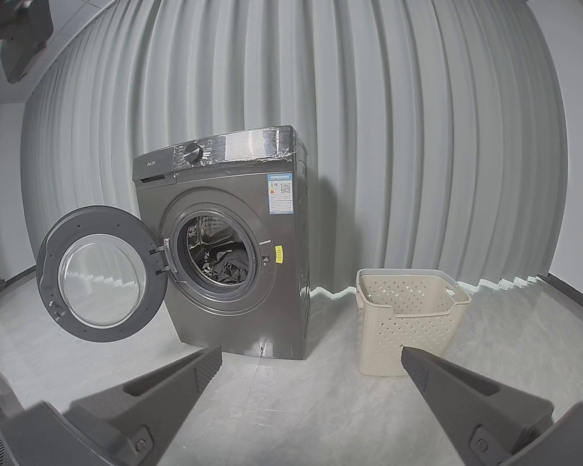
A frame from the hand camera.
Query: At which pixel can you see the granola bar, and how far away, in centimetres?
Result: I can't see the granola bar here.
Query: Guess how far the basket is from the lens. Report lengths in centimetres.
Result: 49.2 cm
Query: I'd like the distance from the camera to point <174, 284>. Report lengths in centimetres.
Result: 69.2 cm
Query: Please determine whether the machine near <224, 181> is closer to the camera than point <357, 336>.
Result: yep
